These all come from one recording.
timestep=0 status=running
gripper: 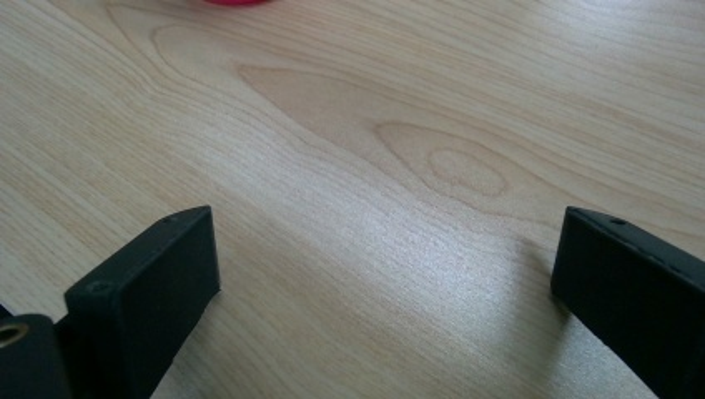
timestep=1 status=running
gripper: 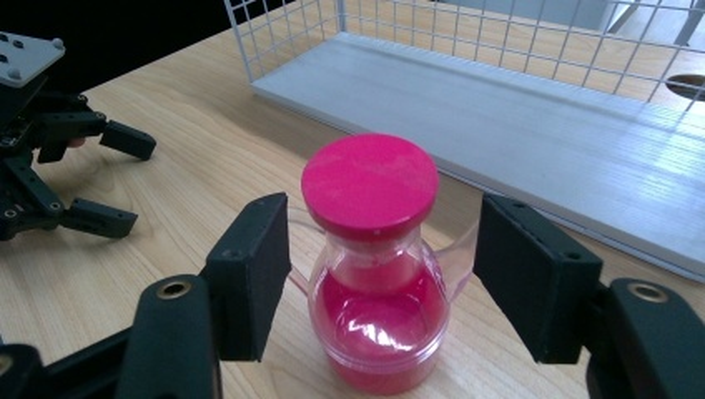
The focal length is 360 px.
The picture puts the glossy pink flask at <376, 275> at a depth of 12.1 centimetres.
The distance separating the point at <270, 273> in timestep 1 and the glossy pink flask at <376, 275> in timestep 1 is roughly 4.7 centimetres.
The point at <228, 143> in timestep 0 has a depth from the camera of 11.9 centimetres.
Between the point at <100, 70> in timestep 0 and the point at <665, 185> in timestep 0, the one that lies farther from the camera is the point at <100, 70> in timestep 0.
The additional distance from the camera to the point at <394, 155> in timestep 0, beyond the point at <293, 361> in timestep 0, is 2.4 centimetres.
